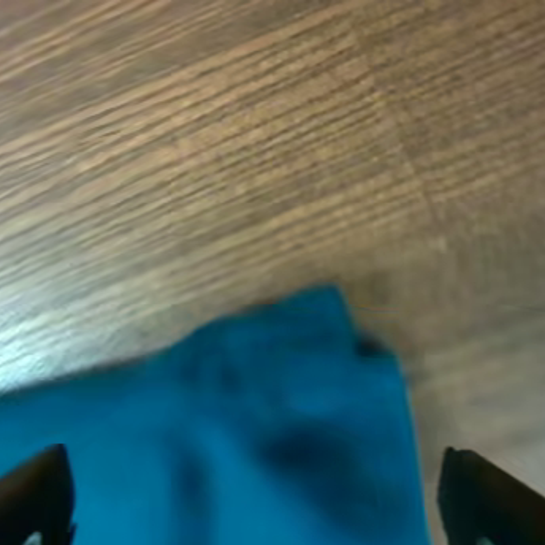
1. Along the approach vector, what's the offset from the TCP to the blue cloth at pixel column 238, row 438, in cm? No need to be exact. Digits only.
3
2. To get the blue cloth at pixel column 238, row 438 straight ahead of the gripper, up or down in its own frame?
down
